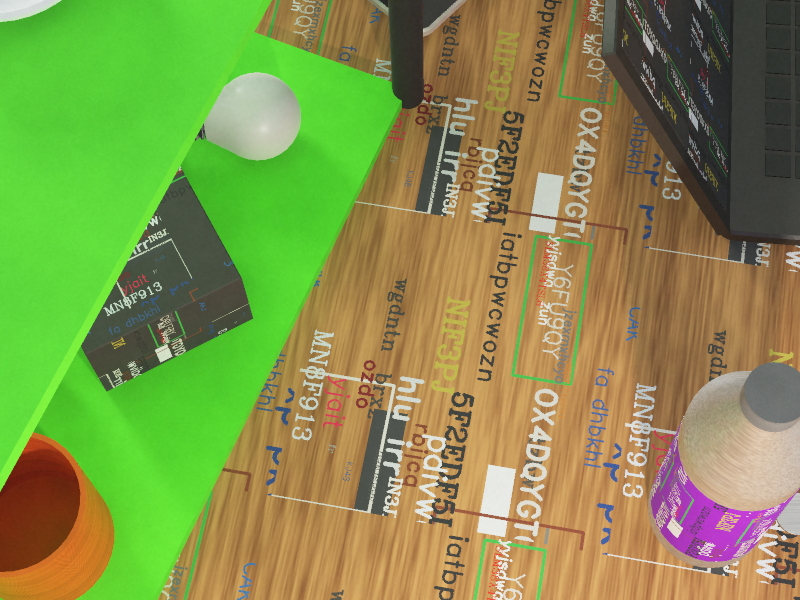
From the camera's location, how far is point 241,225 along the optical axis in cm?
95.8

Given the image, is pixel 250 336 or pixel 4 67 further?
pixel 250 336

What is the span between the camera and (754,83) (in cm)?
98.8

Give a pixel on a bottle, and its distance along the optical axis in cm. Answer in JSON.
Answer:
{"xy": [729, 466], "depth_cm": 73.9}

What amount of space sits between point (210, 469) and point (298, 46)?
0.986 feet

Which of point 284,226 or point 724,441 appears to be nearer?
point 724,441

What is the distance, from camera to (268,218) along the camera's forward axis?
0.960 meters

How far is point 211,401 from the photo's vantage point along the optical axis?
0.912m

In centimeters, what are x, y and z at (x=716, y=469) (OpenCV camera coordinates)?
(15.5, 8.3, 74.4)

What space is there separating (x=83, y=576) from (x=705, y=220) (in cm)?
43.7

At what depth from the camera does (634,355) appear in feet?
3.044

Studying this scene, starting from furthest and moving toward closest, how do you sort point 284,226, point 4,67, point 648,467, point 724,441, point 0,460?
1. point 284,226
2. point 648,467
3. point 724,441
4. point 4,67
5. point 0,460

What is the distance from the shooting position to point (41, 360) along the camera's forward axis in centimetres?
60.4

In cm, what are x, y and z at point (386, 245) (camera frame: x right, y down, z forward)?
(-0.9, -3.4, 96.1)

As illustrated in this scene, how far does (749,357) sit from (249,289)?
1.011 ft

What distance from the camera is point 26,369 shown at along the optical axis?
0.602m

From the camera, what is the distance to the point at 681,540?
84.7cm

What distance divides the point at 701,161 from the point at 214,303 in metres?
0.299
